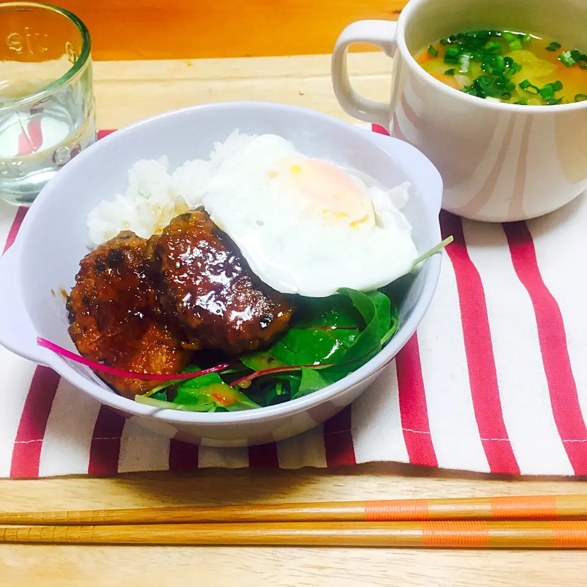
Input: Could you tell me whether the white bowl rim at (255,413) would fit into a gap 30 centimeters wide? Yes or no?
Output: Yes.
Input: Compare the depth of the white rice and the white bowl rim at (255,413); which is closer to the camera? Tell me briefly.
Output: The white bowl rim, I think.
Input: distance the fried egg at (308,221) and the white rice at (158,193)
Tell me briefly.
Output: ~8.9 centimeters
